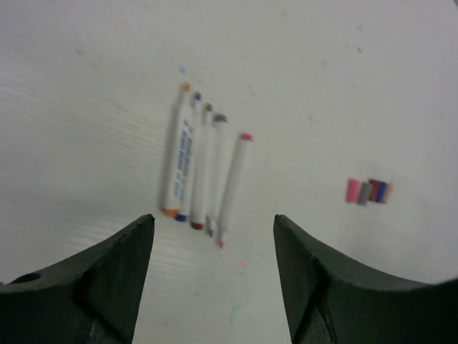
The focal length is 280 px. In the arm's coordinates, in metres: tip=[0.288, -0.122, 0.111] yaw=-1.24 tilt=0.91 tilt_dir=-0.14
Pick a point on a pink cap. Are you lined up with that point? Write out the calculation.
Pink cap: pixel (247, 136)
Where the gripper would land, going straight down: (163, 197)
Gap right in the picture ≈ 0.088 m
Gap up in the picture ≈ 0.052 m
Picture right, in the arm's axes = (cos(yaw), sin(yaw)) = (cos(-1.24), sin(-1.24)) = (0.325, -0.946)
Picture up, in the arm's axes = (-sin(yaw), cos(yaw)) = (0.946, 0.325)
Move = gap right × picture right + gap up × picture up = 0.088 × (0.325, -0.946) + 0.052 × (0.946, 0.325) = (0.078, -0.066) m
Goal = tip + move = (0.288, -0.122) + (0.078, -0.066) = (0.366, -0.188) m
Length of the move = √(0.078² + (-0.066)²) = 0.102 m
Lined up (within 0.02 m)? 0.102 ≥ 0.02, so no
